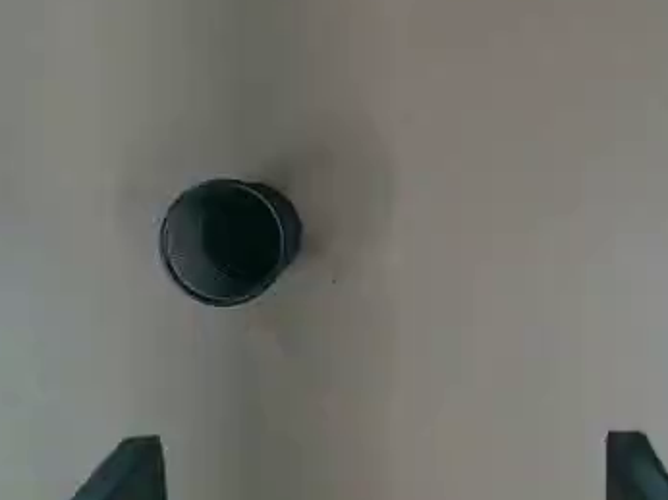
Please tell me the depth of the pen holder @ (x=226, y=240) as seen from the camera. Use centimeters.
62.0 centimeters.

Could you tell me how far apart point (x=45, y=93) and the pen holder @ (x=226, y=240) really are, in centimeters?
Best guess: 19.8 centimeters.

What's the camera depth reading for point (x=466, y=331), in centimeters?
About 62.0 centimeters from the camera.

